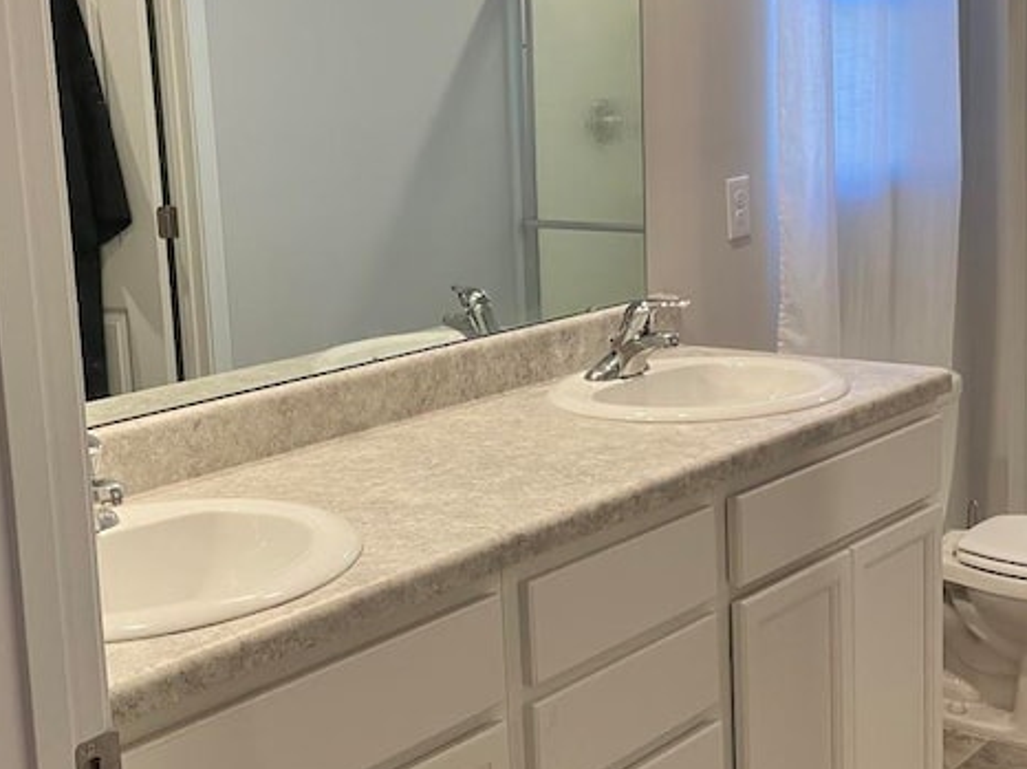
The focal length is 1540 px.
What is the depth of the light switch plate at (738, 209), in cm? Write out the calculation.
Edge pixels: (738, 174), (739, 245)
True span ~ 13.6 cm
Span in the image = sqrt((739 - 738)**2 + (245 - 174)**2) = 71 px
Depth = focal length * true span / span in the image = 1540 * 13.6 / 71 = 295.0 cm
